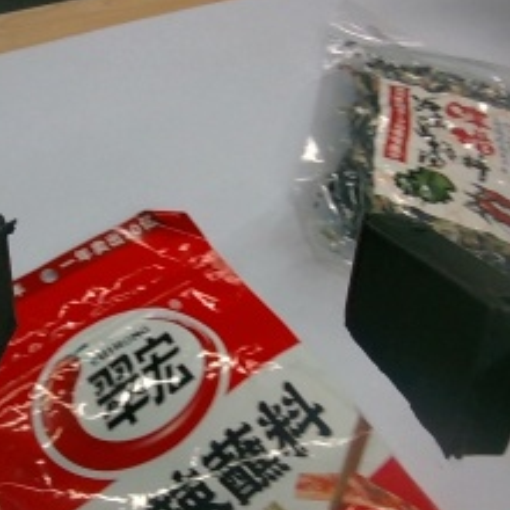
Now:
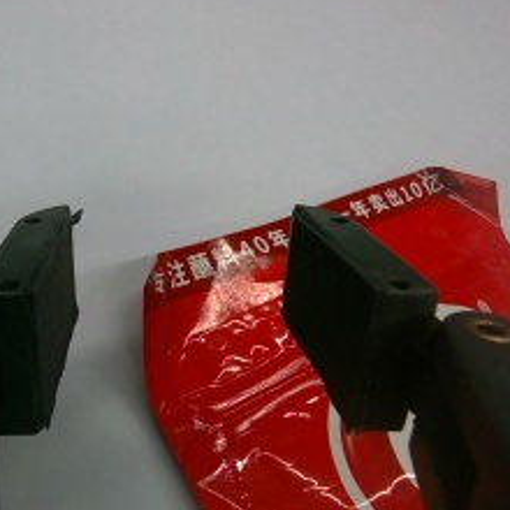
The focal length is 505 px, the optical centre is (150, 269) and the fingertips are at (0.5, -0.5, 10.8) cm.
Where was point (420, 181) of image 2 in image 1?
[138, 222]
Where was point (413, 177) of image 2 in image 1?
[133, 220]
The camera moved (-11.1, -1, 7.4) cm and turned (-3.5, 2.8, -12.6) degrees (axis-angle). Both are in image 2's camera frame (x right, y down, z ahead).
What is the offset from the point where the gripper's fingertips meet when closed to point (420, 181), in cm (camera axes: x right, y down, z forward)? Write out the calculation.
Same point in image 1: (138, 222)
Lens distortion: small
Without the rotation = (138, 222) rotated by (3.5, -2.8, 12.6) degrees = (127, 187)
Shift in x = 127 - 420 = -293 px
Pixels from centre = 127 - 150 = -23 px
Depth = (focal length · move right - pixels from centre · move ahead) / shift = (505 · (-11.1) - (-23) · 7.4) / (-293) = (-5605.5 - (-170.2)) / (-293) = -5435.3 / (-293) = 18.6 cm
Right of the camera = (x - centre x) · depth / focal length = (420 - 150) · 18.6 / 505 = 9.9 cm
Down from the camera = (y - centre y) · depth / focal length = (181 - 269) · 18.6 / 505 = -3.2 cm
From the fingertips = (right, down, depth) - fingertips = (9.9, -3.2, 18.6) - (0.5, -0.5, 10.8) = (9.4, -2.7, 7.8) cm
Would closing now pinch that exact spot? no
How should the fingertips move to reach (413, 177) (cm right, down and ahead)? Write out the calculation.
Same point in image 1: (133, 220)
Lens distortion: small
Without the rotation = (133, 220) rotated by (3.5, -2.8, 12.6) degrees = (123, 183)
Shift in x = 123 - 413 = -290 px
Pixels from centre = 123 - 150 = -27 px
Depth = (focal length · move right - pixels from centre · move ahead) / shift = (505 · (-11.1) - (-27) · 7.4) / (-290) = (-5605.5 - (-199.8)) / (-290) = -5405.7 / (-290) = 18.6 cm
Right of the camera = (x - centre x) · depth / focal length = (413 - 150) · 18.6 / 505 = 9.7 cm
Down from the camera = (y - centre y) · depth / focal length = (177 - 269) · 18.6 / 505 = -3.4 cm
From the fingertips = (right, down, depth) - fingertips = (9.7, -3.4, 18.6) - (0.5, -0.5, 10.8) = (9.2, -2.9, 7.8) cm
Would closing now pinch that exact spot? no
